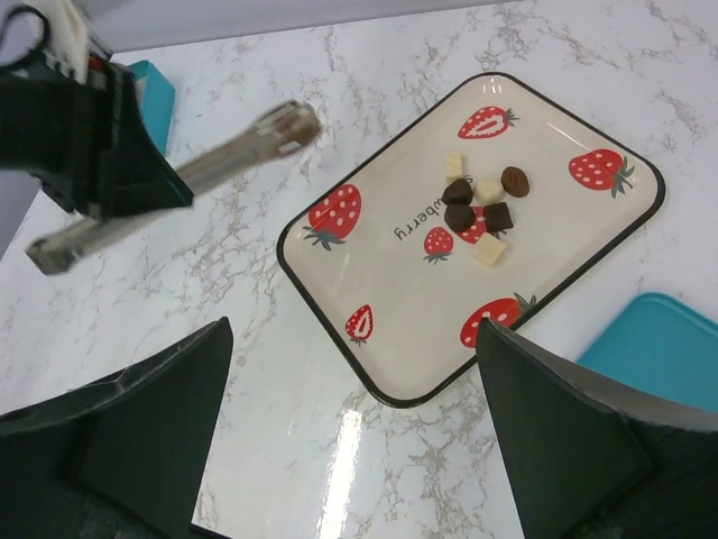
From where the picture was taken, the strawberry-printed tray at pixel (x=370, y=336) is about 0.46 m away.
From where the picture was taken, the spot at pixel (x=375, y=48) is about 0.63 m away.
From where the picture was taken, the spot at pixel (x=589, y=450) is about 0.08 m away.
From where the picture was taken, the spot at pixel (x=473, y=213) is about 0.47 m away.
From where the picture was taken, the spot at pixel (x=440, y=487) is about 0.38 m away.
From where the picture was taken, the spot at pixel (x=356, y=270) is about 0.49 m away.
